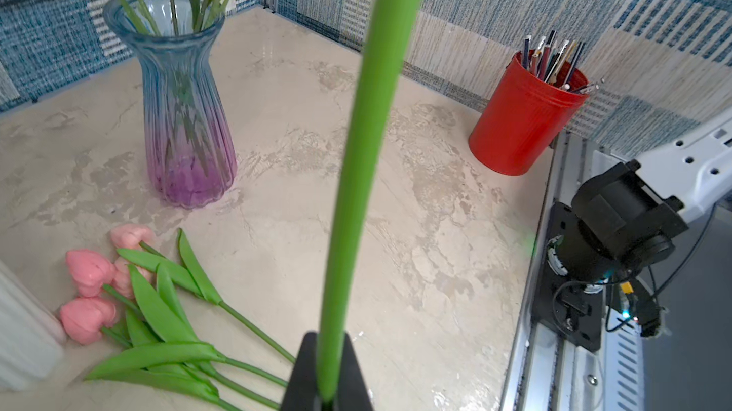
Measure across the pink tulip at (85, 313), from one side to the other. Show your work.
True size ≈ 3.5 cm
Opposite edges: (72, 300), (100, 328)
Size in the image = √((100 − 72)² + (328 − 300)²) = 40 px
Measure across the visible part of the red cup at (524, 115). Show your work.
True size ≈ 15.0 cm
Opposite edges: (489, 168), (546, 83)
Size in the image = √((546 − 489)² + (168 − 83)²) = 102 px
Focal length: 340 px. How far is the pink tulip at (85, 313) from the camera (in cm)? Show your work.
Distance = focal length × true size / size in the image = 340 × 3.5 / 40 = 29.8 cm
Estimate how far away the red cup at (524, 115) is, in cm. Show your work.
Distance = focal length × true size / size in the image = 340 × 15.0 / 102 = 50.0 cm
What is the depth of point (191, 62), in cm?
31.1
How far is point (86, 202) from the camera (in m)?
0.41
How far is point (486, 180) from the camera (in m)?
0.54
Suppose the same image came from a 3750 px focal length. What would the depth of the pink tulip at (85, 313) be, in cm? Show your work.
Distance = focal length × true size / size in the image = 3750 × 3.5 / 40 = 328.1 cm
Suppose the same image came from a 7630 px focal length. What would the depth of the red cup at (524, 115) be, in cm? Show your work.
Distance = focal length × true size / size in the image = 7630 × 15.0 / 102 = 1122.1 cm
